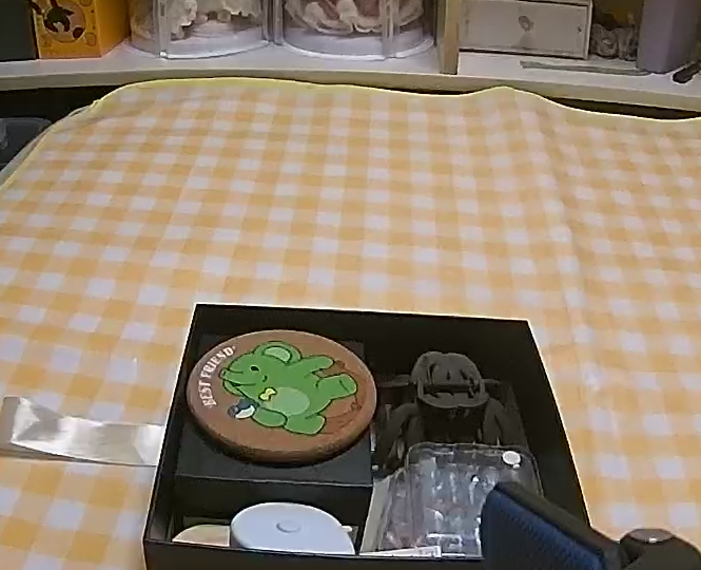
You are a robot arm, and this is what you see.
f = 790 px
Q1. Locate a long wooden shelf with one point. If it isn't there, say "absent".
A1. (182,63)

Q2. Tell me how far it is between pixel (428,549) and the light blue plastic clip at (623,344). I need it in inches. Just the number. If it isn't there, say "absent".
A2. absent

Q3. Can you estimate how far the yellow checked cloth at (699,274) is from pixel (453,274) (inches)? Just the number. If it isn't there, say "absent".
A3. 8.7

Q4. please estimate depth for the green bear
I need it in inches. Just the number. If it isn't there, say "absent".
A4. 15.7

